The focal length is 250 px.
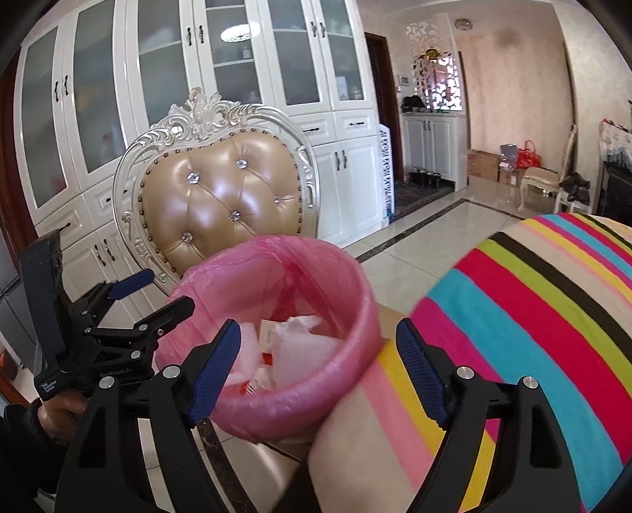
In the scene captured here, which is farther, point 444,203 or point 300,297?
point 444,203

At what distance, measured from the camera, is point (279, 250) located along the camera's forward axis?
1.087ft

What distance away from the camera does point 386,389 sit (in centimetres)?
17.0

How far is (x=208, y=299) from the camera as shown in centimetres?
31.0

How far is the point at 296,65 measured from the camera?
1.11m

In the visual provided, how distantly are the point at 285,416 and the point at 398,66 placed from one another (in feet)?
11.80

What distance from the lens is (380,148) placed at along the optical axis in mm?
1714

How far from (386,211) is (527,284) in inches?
73.48

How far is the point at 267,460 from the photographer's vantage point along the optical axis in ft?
1.06

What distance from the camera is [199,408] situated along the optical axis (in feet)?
0.21

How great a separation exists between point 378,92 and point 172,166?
117.96 inches

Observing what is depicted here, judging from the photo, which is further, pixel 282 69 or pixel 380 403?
pixel 282 69

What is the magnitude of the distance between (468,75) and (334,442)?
450.1 centimetres

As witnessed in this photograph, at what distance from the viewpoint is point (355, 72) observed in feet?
4.37

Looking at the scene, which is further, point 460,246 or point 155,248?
point 460,246

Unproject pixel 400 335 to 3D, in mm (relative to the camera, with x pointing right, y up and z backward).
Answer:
(39, -37, -106)

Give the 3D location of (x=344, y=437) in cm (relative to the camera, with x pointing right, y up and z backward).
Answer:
(2.0, -13.1, -14.2)

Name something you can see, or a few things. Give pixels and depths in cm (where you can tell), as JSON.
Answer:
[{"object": "striped cloth", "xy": [535, 308]}, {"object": "pink liner", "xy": [276, 244], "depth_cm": 33.1}]
